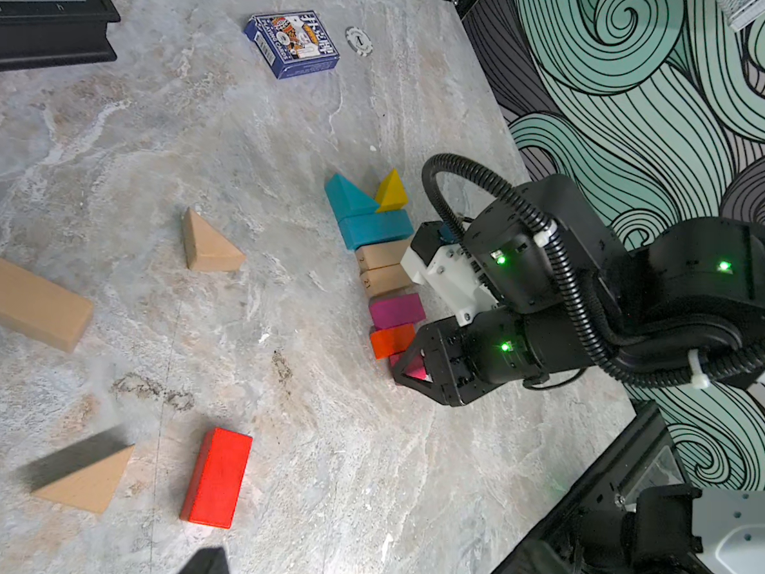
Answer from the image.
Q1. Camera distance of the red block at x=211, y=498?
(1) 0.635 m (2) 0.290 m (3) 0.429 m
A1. 2

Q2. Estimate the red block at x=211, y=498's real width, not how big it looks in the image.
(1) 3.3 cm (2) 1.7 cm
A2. 1

